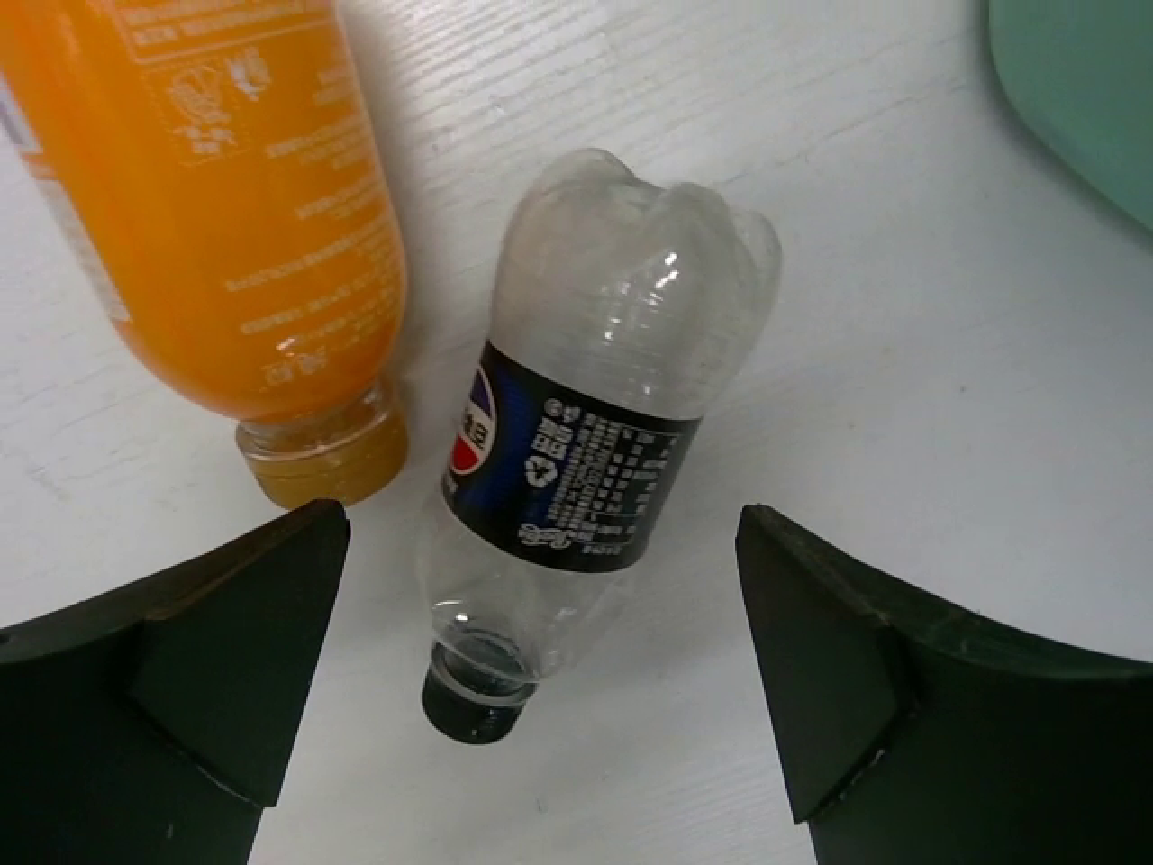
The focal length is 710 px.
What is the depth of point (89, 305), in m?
0.185
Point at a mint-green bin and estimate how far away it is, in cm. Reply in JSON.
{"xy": [1074, 58], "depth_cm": 17.7}
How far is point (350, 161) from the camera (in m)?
0.134
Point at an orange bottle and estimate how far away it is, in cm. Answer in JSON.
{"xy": [190, 134], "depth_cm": 11.4}
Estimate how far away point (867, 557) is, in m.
0.233
